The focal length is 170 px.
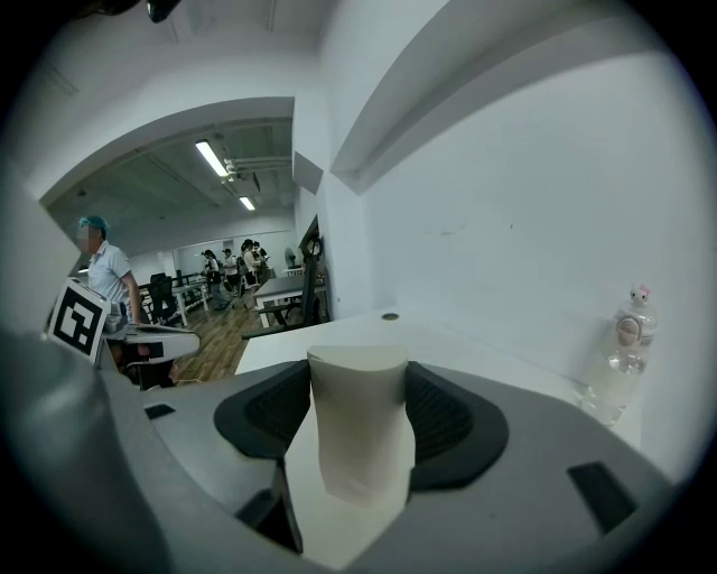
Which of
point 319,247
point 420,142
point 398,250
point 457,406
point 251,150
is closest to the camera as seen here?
point 457,406

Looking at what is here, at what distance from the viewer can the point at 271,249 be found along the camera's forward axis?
453.8cm

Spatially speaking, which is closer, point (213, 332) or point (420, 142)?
point (420, 142)

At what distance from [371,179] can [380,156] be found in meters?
0.120

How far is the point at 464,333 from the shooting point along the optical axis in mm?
411

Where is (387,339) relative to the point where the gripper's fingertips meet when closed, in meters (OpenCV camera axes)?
(0.087, 0.110, 0.357)

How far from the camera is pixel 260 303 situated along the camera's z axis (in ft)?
4.347

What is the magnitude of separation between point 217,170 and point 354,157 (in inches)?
128.71

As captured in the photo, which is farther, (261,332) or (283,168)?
(283,168)

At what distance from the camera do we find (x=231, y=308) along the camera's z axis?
11.821 ft

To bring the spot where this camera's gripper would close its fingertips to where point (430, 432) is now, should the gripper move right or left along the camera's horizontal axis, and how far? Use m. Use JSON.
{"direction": "right", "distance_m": 0.040}

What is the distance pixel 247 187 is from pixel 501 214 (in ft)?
14.671

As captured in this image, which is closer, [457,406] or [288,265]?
[457,406]

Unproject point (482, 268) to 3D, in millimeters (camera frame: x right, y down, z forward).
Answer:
(283, -31, 338)

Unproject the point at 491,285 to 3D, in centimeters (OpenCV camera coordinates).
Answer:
(29.7, 0.8, 32.3)

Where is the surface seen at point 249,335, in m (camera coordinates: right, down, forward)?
(-0.576, 0.284, 0.777)

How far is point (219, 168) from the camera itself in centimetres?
213.1

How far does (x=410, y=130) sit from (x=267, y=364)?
2.611 ft

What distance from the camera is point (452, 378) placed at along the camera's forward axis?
64 millimetres

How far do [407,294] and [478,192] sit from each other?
42.2 cm

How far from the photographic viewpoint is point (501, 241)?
28.3 cm

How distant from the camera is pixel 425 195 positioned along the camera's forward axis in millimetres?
450

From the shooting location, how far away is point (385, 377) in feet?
0.263

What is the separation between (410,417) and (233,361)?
7.134 feet

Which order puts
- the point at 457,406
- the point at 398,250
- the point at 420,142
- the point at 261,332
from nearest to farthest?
the point at 457,406
the point at 420,142
the point at 398,250
the point at 261,332

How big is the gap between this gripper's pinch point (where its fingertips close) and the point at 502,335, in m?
0.393

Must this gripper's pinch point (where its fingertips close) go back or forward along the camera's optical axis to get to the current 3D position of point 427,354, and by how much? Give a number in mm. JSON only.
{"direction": "forward", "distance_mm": 263}
